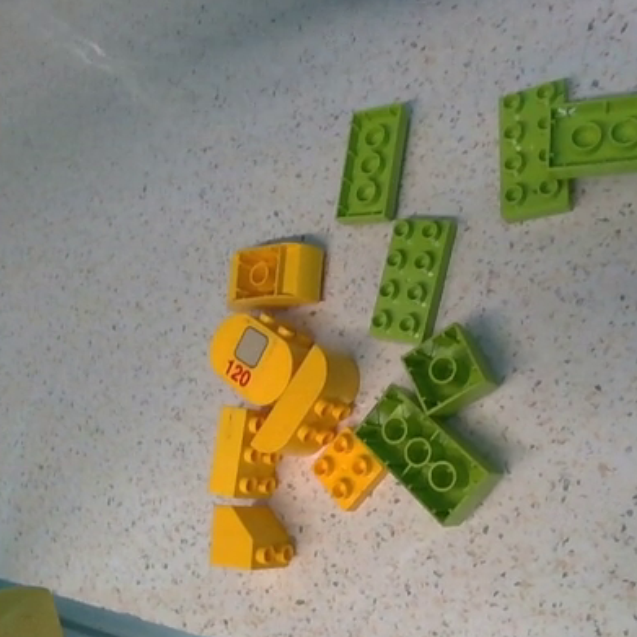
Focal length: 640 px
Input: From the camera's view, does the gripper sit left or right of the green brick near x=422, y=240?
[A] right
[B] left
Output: B
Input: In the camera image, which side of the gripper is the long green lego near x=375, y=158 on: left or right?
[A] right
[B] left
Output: A
